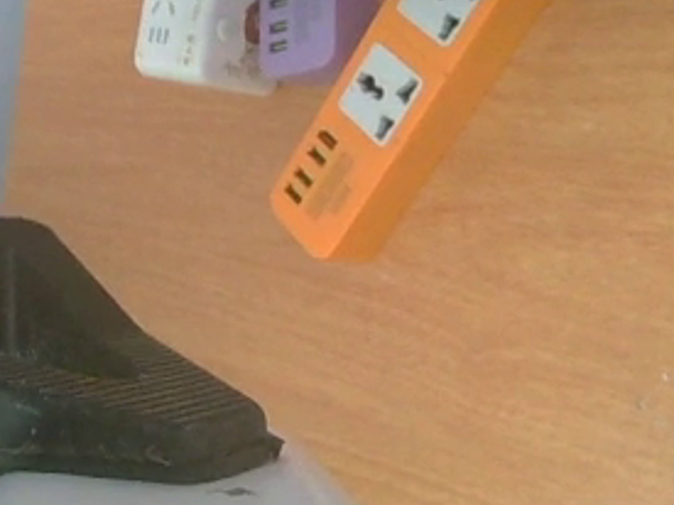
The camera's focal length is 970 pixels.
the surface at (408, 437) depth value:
44.6 cm
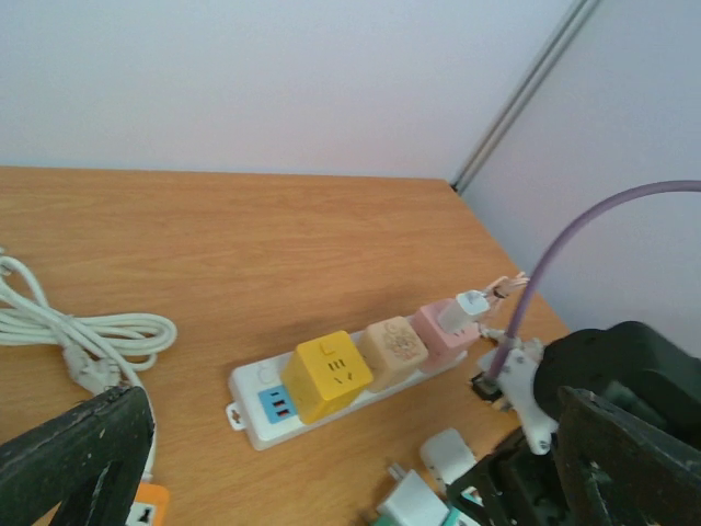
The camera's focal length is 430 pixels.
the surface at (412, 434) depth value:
48.2 cm
